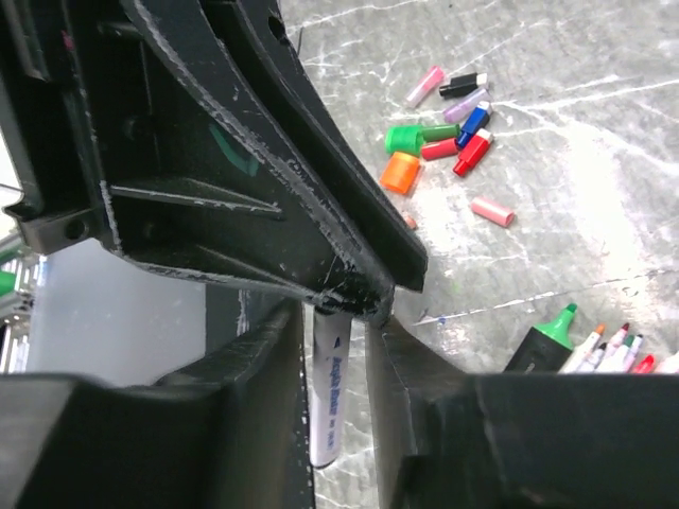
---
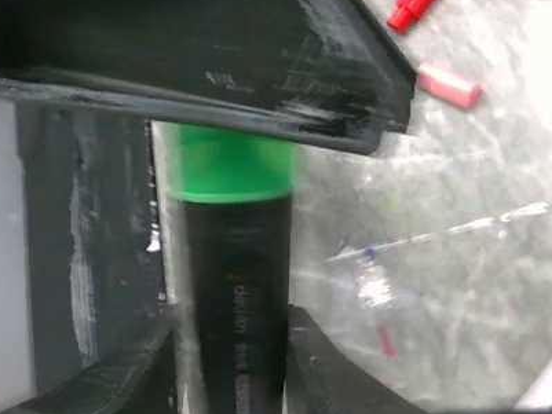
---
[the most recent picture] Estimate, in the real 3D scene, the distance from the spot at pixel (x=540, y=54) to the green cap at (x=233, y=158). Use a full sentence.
The estimated distance from the green cap at (x=233, y=158) to the spot at pixel (x=540, y=54) is 21.5 cm.

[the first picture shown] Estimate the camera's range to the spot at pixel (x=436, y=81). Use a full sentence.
Measured from the camera, the spot at pixel (x=436, y=81) is 37.8 cm away.

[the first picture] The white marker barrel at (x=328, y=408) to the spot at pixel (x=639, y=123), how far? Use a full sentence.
The Euclidean distance from the white marker barrel at (x=328, y=408) to the spot at pixel (x=639, y=123) measures 29.3 cm.

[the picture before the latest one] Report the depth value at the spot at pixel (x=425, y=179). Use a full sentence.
From the look of it, the spot at pixel (x=425, y=179) is 35.9 cm from the camera.

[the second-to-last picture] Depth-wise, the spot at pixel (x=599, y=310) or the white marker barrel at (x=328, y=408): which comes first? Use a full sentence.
Looking at the spot at pixel (x=599, y=310) and the white marker barrel at (x=328, y=408), the camera sits closer to the white marker barrel at (x=328, y=408).

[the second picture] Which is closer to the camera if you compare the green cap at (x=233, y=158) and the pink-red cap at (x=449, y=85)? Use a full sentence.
Looking at the green cap at (x=233, y=158) and the pink-red cap at (x=449, y=85), the camera sits closer to the green cap.

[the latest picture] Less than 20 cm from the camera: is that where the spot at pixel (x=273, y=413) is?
yes

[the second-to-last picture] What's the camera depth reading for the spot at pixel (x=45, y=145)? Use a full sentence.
The depth at the spot at pixel (x=45, y=145) is 10.6 cm.

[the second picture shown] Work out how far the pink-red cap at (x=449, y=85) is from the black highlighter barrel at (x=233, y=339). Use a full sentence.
The vector from the pink-red cap at (x=449, y=85) to the black highlighter barrel at (x=233, y=339) has a length of 20.3 cm.

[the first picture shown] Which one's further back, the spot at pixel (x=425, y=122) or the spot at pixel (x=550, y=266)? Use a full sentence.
When the spot at pixel (x=425, y=122) and the spot at pixel (x=550, y=266) are compared by camera distance, the farther is the spot at pixel (x=425, y=122).

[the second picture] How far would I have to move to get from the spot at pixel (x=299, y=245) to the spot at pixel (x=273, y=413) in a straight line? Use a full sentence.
As the crow flies, the spot at pixel (x=299, y=245) to the spot at pixel (x=273, y=413) is 17.1 cm.

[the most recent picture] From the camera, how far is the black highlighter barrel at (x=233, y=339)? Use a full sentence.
From the look of it, the black highlighter barrel at (x=233, y=339) is 12.1 cm from the camera.

